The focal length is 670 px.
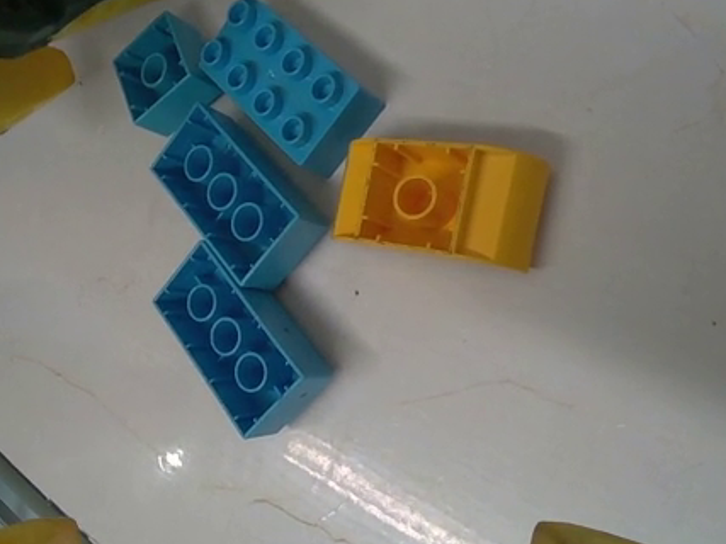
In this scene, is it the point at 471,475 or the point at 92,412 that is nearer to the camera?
the point at 471,475

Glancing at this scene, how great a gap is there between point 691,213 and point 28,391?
0.28 m

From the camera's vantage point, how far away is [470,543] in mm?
199

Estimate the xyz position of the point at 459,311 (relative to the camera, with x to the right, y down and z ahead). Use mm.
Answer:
(29, 13, 209)

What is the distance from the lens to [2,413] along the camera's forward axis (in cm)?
30.9

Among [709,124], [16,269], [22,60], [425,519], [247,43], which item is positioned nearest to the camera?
[709,124]

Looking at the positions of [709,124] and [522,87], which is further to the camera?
[522,87]

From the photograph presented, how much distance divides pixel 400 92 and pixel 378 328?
0.08m

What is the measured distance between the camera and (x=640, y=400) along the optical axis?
18.4 cm

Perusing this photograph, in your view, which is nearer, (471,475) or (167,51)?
(471,475)

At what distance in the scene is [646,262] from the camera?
0.615 ft

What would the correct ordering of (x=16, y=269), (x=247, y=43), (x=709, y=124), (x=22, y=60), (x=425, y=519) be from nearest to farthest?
(x=709, y=124), (x=425, y=519), (x=247, y=43), (x=22, y=60), (x=16, y=269)

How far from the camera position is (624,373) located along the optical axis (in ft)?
0.61

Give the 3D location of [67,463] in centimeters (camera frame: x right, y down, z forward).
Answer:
(-13.3, 8.6, 28.4)

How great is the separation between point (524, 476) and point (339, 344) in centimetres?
7.2

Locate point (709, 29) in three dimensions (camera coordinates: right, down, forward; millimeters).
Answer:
(90, -63, 187)

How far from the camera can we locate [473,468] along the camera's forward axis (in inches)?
7.93

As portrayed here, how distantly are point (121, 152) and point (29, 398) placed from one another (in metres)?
0.12

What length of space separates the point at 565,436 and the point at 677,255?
0.186ft

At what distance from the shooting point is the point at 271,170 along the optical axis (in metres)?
0.23

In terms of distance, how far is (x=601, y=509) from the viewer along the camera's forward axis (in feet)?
0.60

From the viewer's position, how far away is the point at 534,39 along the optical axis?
20.9cm
